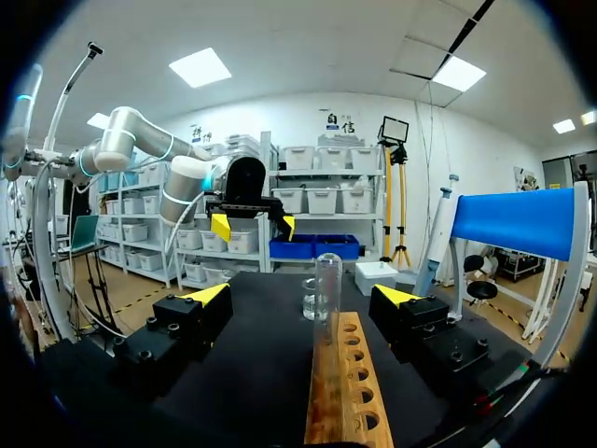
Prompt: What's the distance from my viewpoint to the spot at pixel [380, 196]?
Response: 211 centimetres

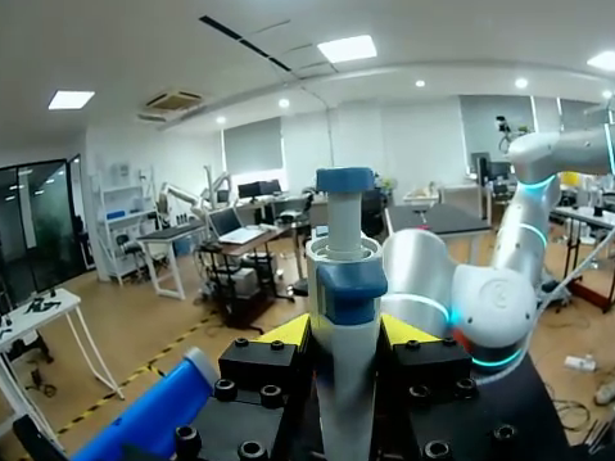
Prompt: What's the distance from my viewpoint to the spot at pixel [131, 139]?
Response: 405 centimetres

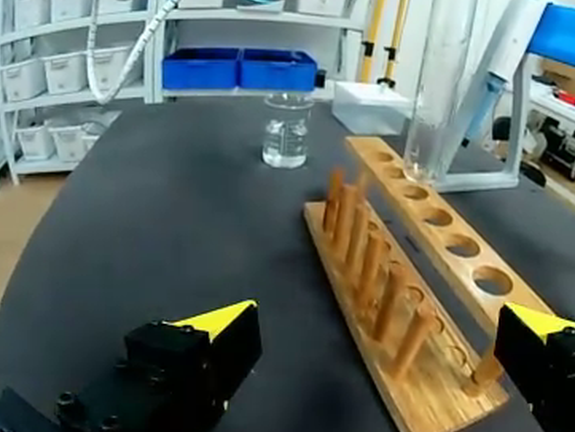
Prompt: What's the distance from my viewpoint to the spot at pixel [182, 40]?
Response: 201 centimetres

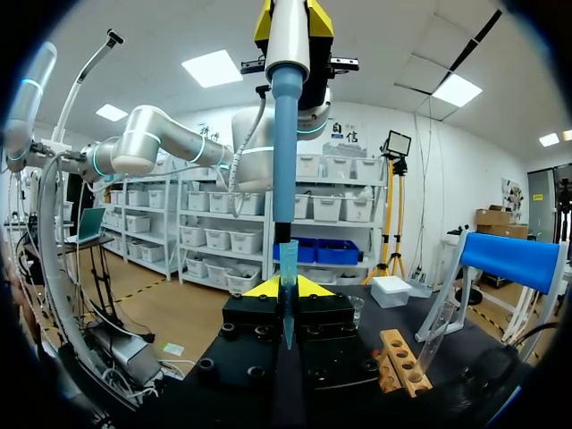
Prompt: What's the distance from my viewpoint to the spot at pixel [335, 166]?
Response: 184 centimetres

